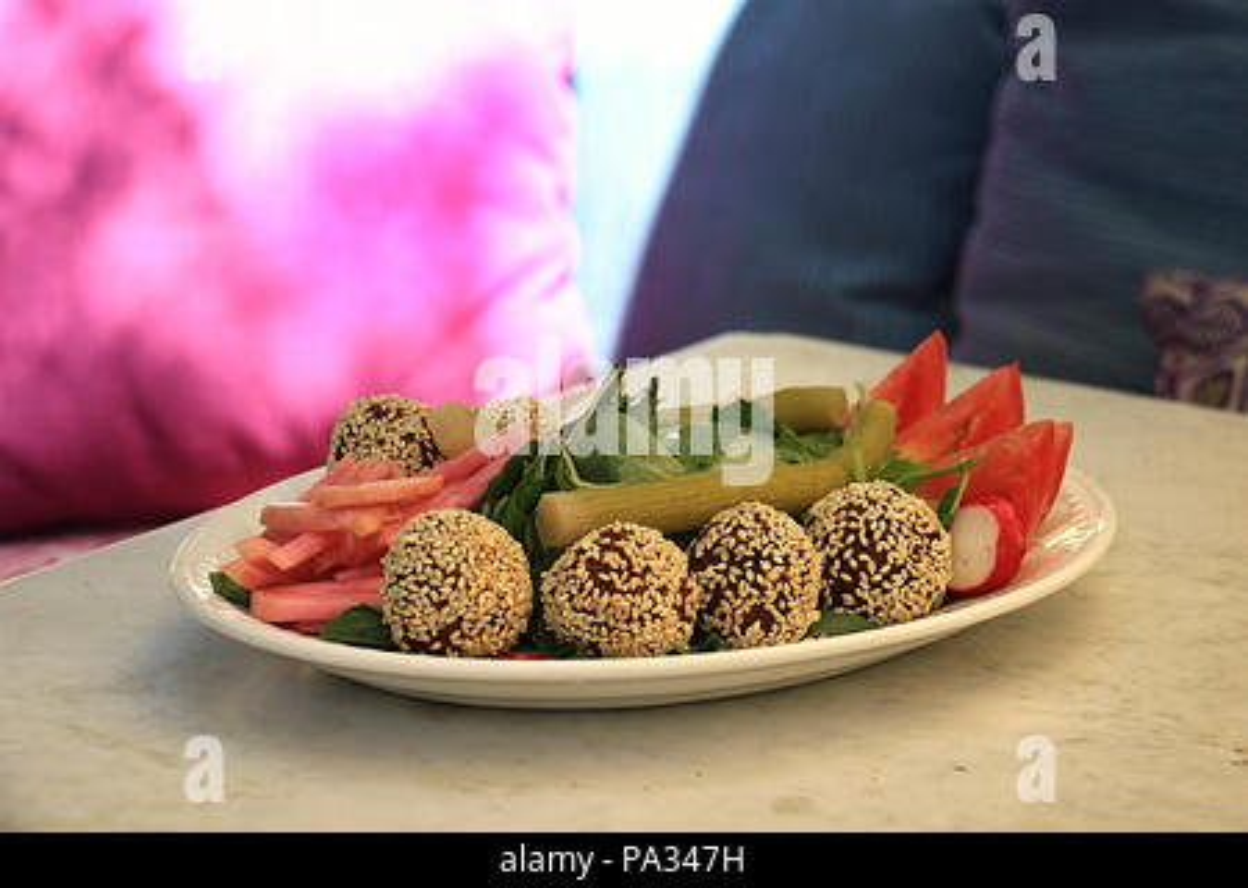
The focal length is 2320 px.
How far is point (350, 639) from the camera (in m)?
0.653
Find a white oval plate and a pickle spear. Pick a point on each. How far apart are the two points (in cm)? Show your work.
White oval plate: at (630, 678), depth ≈ 62.5 cm
Pickle spear: at (714, 489), depth ≈ 68.5 cm
Gap across the image ≈ 5.5 cm
Depth gap = 68.5 - 62.5 = 6.0 cm
Total distance = sqrt(gap across the image^2 + depth gap^2) = sqrt(5.5^2 + 6.0^2) = 8.1 cm
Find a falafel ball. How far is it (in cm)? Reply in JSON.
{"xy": [622, 592], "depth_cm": 63.3}
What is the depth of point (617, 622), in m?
0.633
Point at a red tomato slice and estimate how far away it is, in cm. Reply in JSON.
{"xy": [1008, 470], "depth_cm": 72.8}
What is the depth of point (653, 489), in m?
0.681
